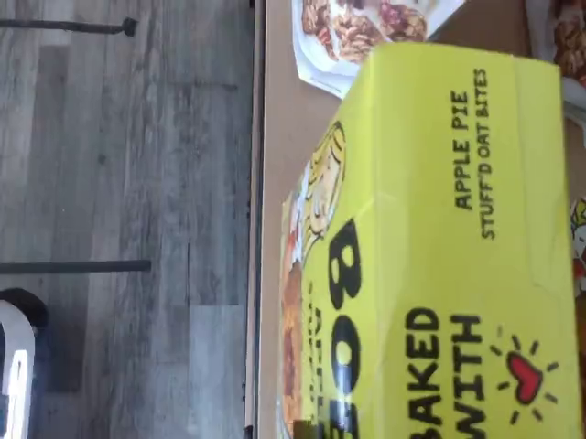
Depth to the spot at pixel (292, 124), please. (in millimetres) Just the number. Answer: 287
Depth check: is the spot at pixel (11, 221) in front of the green box @ (440, 256) from the camera's point of view? Reply YES or NO. Answer: NO.
distance camera the spot at pixel (148, 262)
(in millimetres) Just the number. Answer: 975
What's the range from the camera to the spot at pixel (52, 178)? (in millimetres) Just the number. Answer: 992
The spot at pixel (157, 392) vs the spot at pixel (341, 183), which is nearer the lens? Answer: spot at pixel (341, 183)
What's the depth to the spot at pixel (14, 187)? (in millimetres) Just the number. Answer: 982
